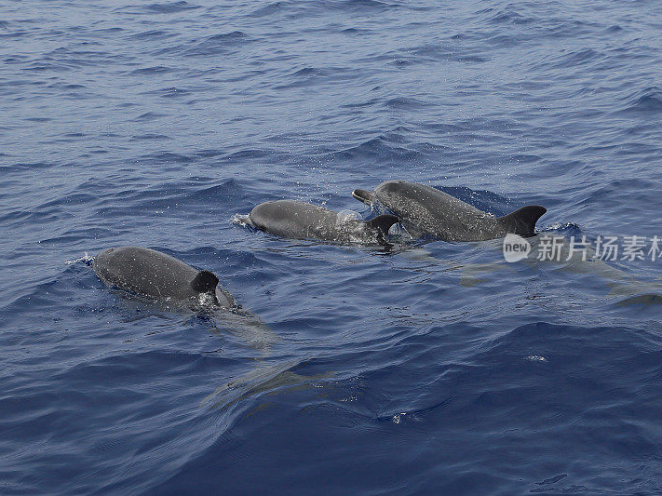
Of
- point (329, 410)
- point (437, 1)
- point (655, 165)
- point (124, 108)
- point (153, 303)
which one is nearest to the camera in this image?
point (329, 410)

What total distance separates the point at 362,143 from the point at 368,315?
339 inches

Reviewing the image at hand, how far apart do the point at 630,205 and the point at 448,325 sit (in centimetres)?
568

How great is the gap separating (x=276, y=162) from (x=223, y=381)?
9.42m

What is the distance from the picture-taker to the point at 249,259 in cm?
1256

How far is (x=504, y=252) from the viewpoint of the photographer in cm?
1208

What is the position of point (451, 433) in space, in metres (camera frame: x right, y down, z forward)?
(1.05, 1.61, 7.38)

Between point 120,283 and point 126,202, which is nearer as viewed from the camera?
point 120,283

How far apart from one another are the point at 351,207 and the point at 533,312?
18.7ft

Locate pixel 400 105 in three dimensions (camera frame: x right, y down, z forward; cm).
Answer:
(178, -363, 2163)

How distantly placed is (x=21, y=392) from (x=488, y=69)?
734 inches

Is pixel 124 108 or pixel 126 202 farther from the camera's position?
pixel 124 108

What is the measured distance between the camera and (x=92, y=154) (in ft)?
62.2

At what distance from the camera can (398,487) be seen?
264 inches

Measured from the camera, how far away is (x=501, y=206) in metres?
14.5

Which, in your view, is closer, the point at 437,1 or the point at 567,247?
the point at 567,247

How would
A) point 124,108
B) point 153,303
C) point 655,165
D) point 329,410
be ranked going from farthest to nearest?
1. point 124,108
2. point 655,165
3. point 153,303
4. point 329,410

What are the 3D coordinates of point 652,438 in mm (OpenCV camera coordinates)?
(2678, 1591, 7051)

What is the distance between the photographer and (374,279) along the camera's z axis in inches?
457

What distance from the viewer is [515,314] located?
9.78 metres

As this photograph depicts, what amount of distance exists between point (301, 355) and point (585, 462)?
3408mm

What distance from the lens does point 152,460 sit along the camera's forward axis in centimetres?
742

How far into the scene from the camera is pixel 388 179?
1629 centimetres
